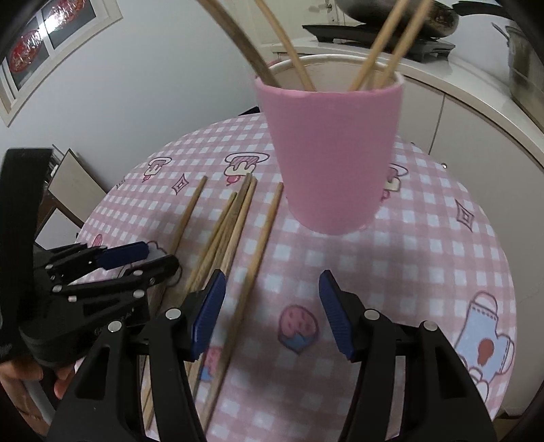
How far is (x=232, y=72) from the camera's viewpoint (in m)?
1.244

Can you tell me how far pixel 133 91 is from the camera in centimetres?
92.9

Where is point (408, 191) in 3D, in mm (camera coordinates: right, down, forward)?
(122, -27, 158)

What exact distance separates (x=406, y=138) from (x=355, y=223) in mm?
265

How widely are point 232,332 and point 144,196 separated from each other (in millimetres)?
208

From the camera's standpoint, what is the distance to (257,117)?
0.919 feet

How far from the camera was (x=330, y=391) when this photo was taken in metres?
0.093

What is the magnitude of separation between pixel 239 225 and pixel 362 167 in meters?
0.108

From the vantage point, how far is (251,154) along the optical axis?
23.0 centimetres

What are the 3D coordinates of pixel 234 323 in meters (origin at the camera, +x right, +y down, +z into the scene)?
(-0.025, 0.070, 0.131)

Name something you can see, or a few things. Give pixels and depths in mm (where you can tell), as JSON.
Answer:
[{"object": "hob", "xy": [352, 35]}, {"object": "pink cup", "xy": [333, 153], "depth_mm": 91}]

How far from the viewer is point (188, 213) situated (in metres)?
0.198

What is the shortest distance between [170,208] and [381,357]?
22.5cm

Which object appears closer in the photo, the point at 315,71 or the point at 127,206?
the point at 315,71

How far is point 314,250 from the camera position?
0.150 meters

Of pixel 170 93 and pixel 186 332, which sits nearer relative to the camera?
pixel 186 332

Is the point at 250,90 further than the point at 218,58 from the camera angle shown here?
Yes

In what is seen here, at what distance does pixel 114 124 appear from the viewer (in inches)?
38.56
